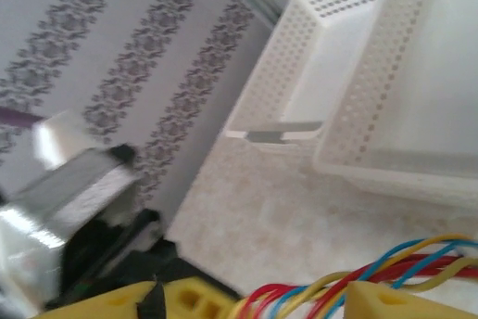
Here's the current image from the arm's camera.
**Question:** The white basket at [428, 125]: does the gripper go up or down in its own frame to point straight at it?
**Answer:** down

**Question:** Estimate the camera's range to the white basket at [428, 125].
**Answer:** 40.4 centimeters

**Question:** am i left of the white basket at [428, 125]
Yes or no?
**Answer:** yes

